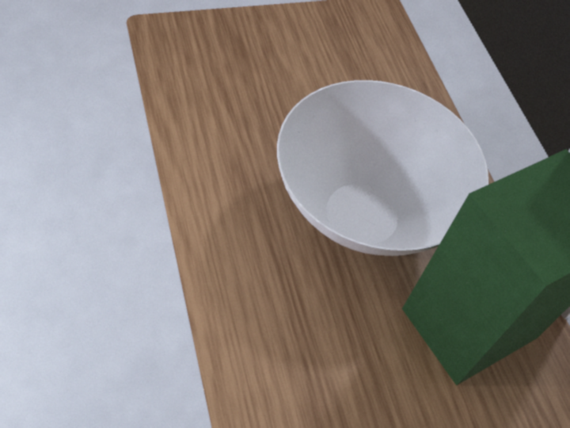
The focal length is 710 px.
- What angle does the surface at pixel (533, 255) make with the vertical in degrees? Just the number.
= 90
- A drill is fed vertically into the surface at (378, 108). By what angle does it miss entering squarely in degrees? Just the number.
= 61
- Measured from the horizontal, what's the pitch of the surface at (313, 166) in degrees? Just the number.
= 52
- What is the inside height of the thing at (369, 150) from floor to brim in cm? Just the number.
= 8
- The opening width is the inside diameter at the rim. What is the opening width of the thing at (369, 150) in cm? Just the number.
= 17
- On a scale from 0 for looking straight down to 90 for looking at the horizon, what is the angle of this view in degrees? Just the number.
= 35
